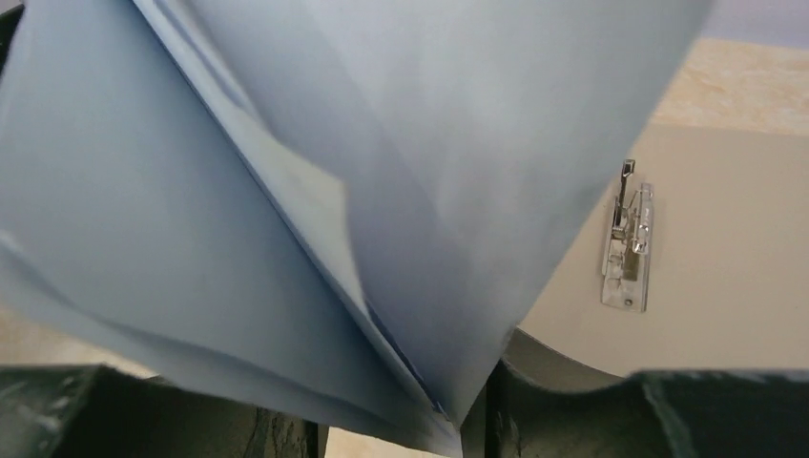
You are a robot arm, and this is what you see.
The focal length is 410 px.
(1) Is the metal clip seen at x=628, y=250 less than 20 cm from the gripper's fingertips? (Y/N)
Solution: N
